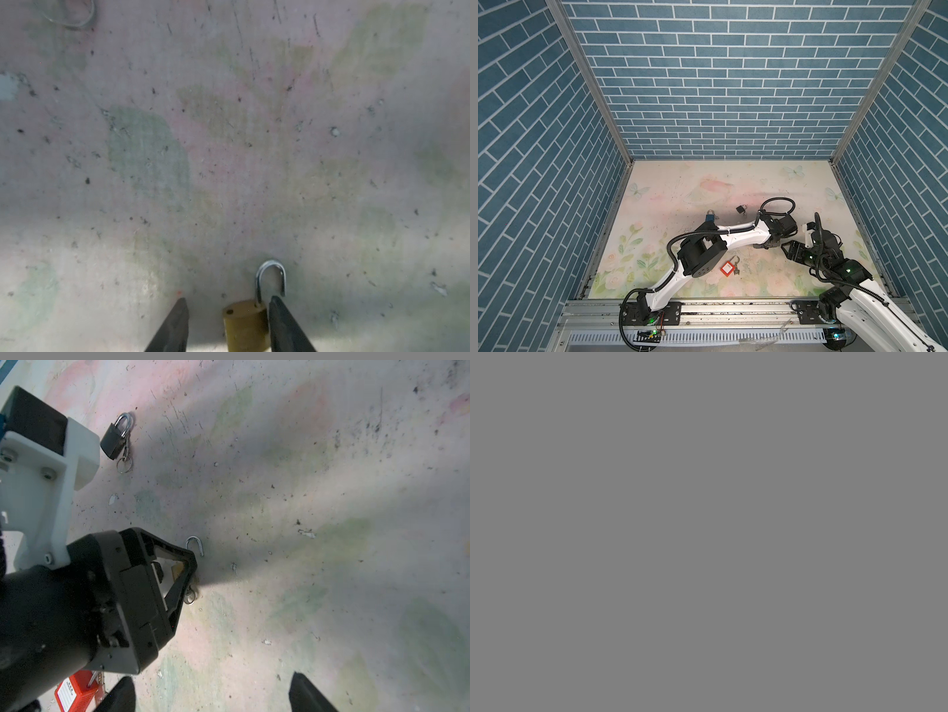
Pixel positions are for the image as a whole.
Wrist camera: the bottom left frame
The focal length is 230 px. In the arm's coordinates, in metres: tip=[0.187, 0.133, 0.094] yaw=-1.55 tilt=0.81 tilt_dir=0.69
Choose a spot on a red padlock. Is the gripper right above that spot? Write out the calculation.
Red padlock: pixel (77, 699)
Spot straight below the gripper: (270, 645)
Offset right in the image: about -0.207 m
Offset up in the image: about -0.071 m
Image right, in the arm's axes = (cos(yaw), sin(yaw)) = (cos(-1.55), sin(-1.55)) = (0.021, -1.000)
Image up, in the arm's axes = (-sin(yaw), cos(yaw)) = (1.000, 0.021)
Move = offset right * image right + offset up * image up = -0.207 * (0.021, -1.000) + (-0.071) * (1.000, 0.021) = (-0.075, 0.206) m
Target = tip + move = (0.187, 0.133) + (-0.075, 0.206) = (0.112, 0.339) m
Distance to move = sqrt((-0.075)^2 + 0.206^2) = 0.219 m
Lined up (within 0.02 m)? 0.219 >= 0.02, so no
